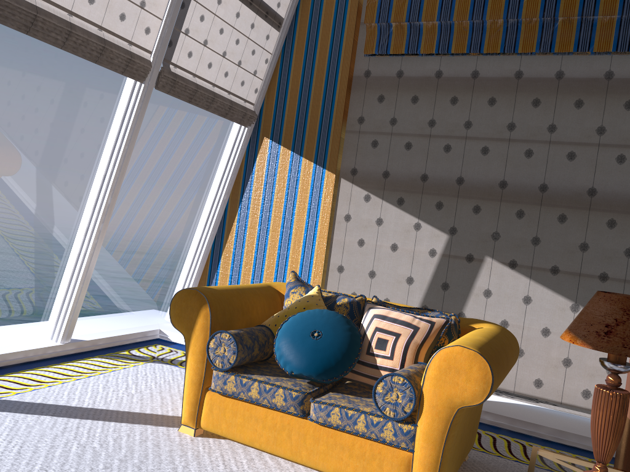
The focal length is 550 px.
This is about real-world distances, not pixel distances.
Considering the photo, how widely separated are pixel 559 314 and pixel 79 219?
25823mm

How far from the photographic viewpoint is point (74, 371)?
3.92 m

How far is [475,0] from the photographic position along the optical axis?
4.45 m

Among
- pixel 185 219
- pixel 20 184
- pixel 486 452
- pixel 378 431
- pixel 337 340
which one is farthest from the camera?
pixel 185 219

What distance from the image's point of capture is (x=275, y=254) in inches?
207

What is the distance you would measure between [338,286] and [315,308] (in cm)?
185

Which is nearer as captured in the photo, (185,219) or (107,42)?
(107,42)

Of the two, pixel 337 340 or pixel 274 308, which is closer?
pixel 337 340

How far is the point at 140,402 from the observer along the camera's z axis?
3465mm

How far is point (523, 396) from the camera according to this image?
4416 millimetres

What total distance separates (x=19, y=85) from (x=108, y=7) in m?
24.0

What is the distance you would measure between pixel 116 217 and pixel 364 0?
24855mm

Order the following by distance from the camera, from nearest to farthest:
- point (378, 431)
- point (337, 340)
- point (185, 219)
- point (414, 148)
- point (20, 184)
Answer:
point (378, 431)
point (337, 340)
point (414, 148)
point (20, 184)
point (185, 219)

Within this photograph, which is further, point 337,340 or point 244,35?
point 244,35

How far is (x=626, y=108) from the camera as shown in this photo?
13.5 ft

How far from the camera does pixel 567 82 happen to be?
4292mm

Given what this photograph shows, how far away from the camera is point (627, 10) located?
4.00 meters

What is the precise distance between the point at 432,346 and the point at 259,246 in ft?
8.98

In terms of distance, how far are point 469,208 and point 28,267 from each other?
994 inches

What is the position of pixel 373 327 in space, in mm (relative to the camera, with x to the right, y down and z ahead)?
(254, 471, 2983)

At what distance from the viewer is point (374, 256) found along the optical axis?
489cm

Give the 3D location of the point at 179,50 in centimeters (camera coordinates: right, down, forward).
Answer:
(-114, -149, 424)

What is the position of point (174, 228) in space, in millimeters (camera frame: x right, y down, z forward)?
(-8232, -696, 29490)
